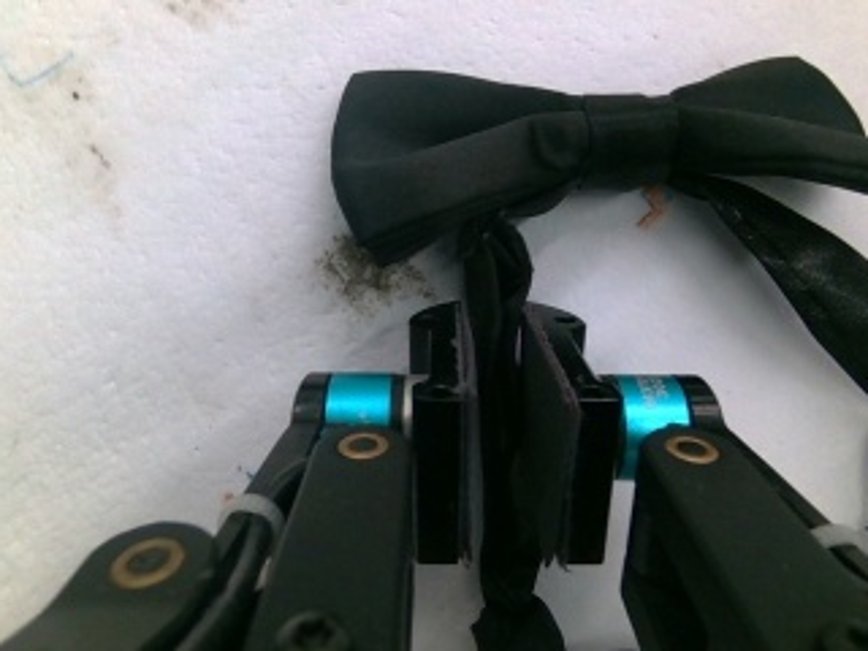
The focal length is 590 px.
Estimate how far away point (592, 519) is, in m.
0.08
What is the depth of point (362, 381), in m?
0.08
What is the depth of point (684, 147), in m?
0.10
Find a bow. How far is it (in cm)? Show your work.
Location: (617, 128)
Edge pixels: (331, 173), (853, 113)
Apparent span = √((853 − 331)² + (173 − 113)²) = 525 px
Real span ≈ 10.0 cm
Depth = focal length × real span ÷ apparent span = 590 × 10.0 ÷ 525 = 11.2 cm
